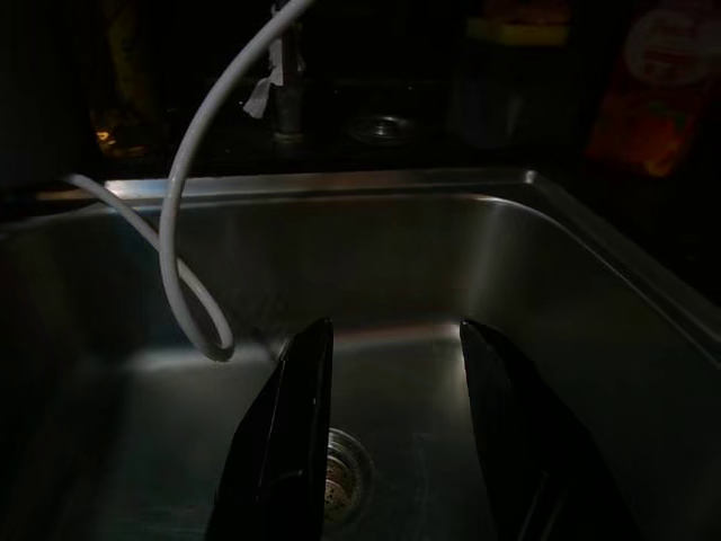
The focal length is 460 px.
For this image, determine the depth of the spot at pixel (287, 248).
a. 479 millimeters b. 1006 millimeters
a
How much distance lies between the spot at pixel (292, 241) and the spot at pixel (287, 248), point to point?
9 millimeters
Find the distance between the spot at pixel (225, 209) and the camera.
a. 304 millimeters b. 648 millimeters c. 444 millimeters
c
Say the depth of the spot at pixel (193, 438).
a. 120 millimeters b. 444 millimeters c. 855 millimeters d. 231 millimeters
b
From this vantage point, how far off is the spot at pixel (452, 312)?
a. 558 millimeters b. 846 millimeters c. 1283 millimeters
a
